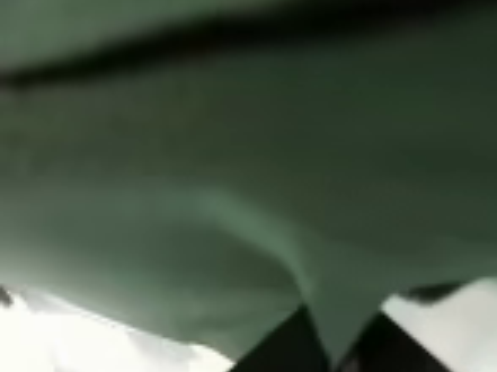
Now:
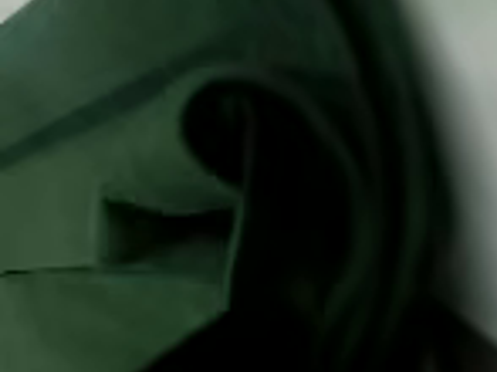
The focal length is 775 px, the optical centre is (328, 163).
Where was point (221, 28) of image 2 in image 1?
out of view
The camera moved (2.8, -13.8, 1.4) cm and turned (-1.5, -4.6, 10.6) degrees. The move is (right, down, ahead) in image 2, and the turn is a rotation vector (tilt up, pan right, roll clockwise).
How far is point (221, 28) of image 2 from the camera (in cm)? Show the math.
Match in image 1: out of view, so can't triangulate
Depth ≈ 15.3 cm
